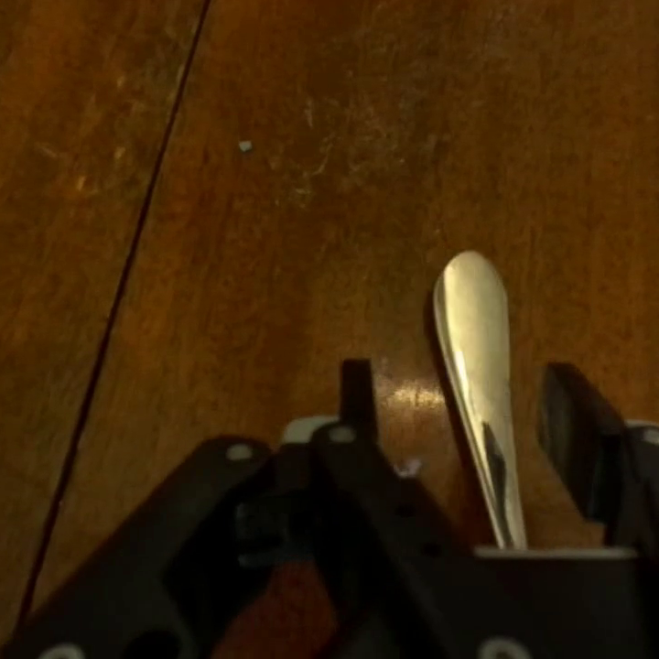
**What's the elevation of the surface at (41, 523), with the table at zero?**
0 mm.

